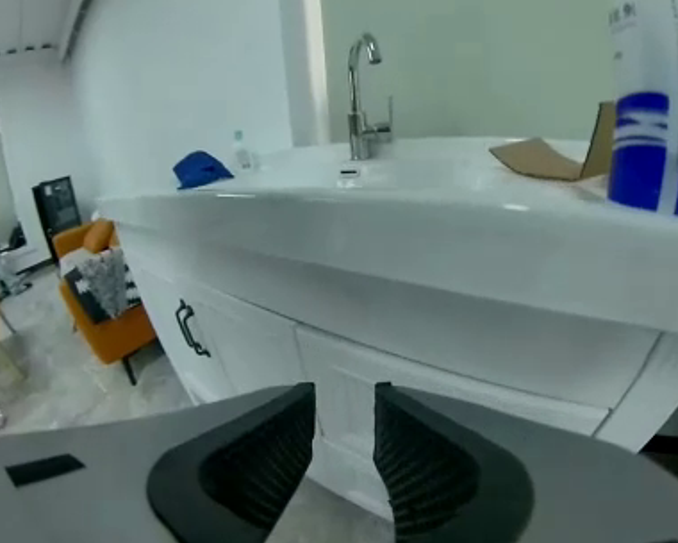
Q: Depth-wise, which is further back, the white sink at 484,252 or the point at 305,113?
A: The point at 305,113
Q: Please tell me the depth of the dark handle at 190,329 as seen from the camera. I need it in inches.
A: 20.1 inches
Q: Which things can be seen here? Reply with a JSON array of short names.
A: ["sink", "faucet", "cabinet", "cabinet handle", "blue cloth-like item", "clear bottle", "cardboard piece", "blue and white container", "orange armchair", "gripper fingers"]
Q: What is the true 3D distance from the white sink at 484,252 to the dark handle at 190,329? I need it in inches.
A: 22.1 inches
Q: Depth reading at the point at 439,134? I need it in inches.
A: 26.1 inches
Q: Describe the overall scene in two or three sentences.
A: A gripper with two dark, ridged fingers is in front of a white vanity with a glossy sink top and a chrome faucet. A blue cloth-like item, a clear bottle, a piece of cardboard and a blue and white container sit on top. In the background to the left, an orange armchair stands on a pale floor.
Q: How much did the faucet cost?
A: Can't tell from the photo.
